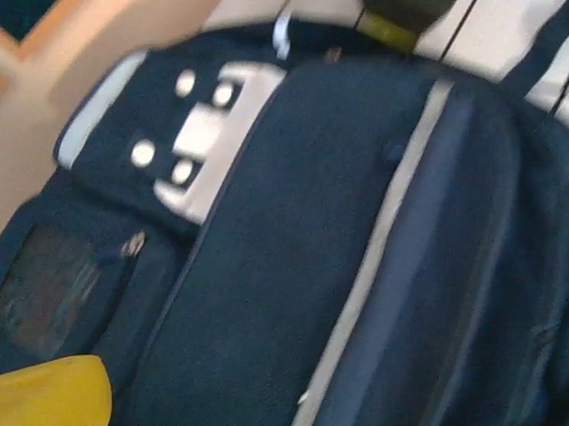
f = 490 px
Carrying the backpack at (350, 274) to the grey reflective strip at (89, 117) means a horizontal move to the left in the frame.
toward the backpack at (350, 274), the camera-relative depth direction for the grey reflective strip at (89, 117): closer
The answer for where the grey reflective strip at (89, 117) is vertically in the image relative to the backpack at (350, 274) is up.
